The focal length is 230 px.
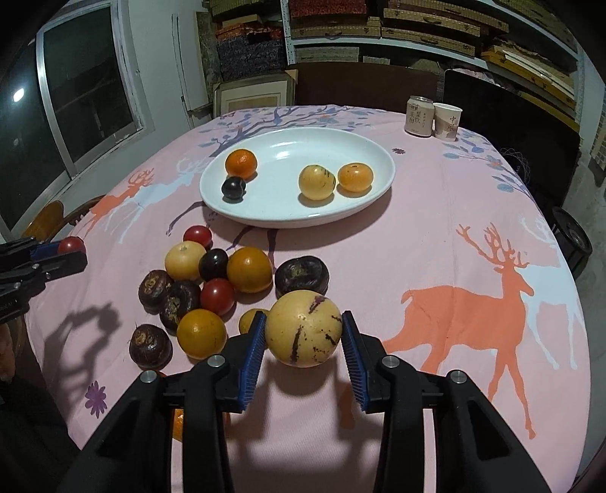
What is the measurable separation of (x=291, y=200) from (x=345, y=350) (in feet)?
0.669

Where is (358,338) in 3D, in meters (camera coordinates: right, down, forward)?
(0.024, 0.035, 0.097)

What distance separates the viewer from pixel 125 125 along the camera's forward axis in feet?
3.111

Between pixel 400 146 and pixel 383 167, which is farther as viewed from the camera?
pixel 400 146

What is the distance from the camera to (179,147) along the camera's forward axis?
1.569ft

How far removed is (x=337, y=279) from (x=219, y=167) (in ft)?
0.816

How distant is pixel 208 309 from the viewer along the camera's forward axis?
0.170 m

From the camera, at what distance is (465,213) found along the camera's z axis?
243 mm

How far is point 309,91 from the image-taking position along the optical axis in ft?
3.831

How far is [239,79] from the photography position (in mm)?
1235

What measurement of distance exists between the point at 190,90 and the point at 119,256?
1.605 m

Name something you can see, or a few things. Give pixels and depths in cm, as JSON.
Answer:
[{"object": "worktop", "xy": [436, 247], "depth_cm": 21.3}, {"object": "white plate", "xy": [373, 197], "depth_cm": 21.8}]

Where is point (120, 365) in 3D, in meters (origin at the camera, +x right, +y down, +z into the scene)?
(-0.170, 0.098, 0.147)

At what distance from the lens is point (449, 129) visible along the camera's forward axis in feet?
1.292

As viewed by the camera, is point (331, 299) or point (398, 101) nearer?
point (331, 299)

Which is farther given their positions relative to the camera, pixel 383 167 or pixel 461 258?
pixel 383 167

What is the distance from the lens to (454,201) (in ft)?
0.858

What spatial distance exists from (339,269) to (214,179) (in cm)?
21.9
